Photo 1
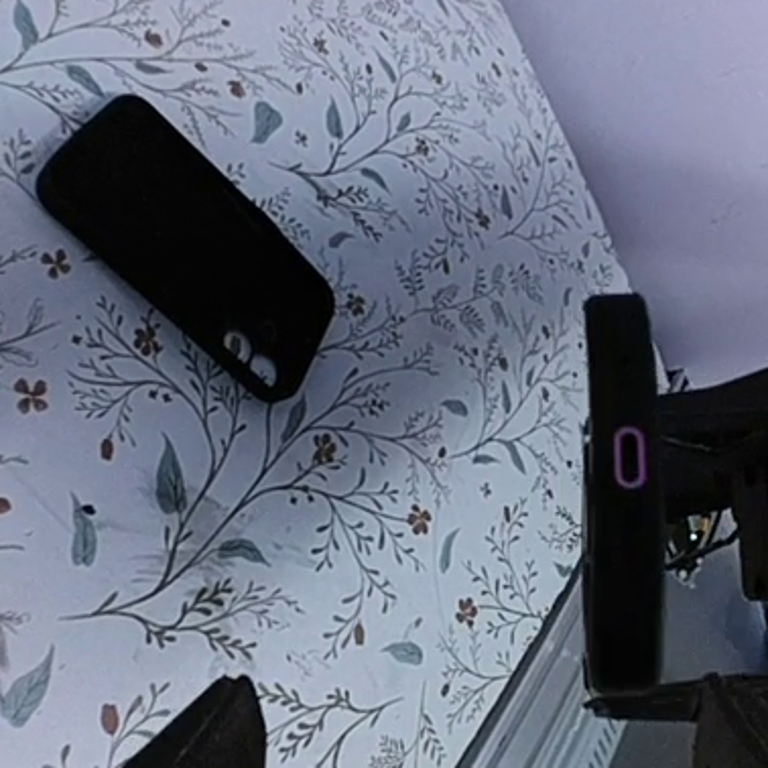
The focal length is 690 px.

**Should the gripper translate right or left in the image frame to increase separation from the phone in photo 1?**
Right.

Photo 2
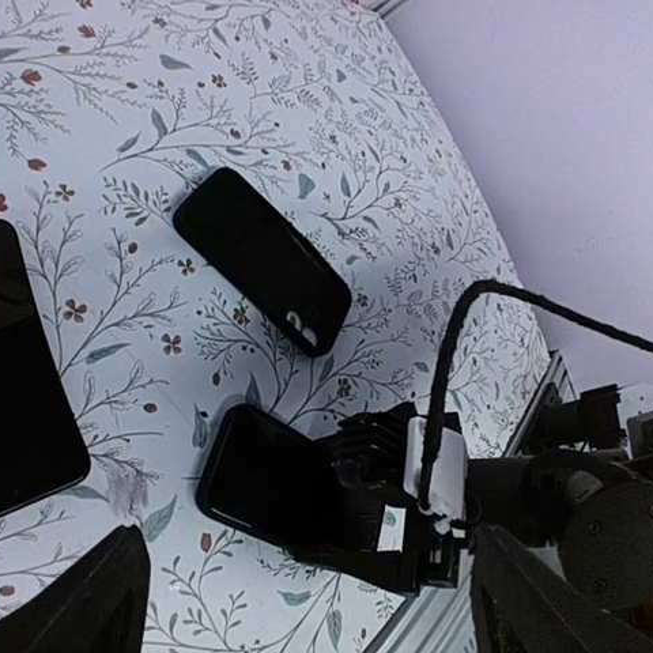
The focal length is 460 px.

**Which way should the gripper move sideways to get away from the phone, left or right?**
Right.

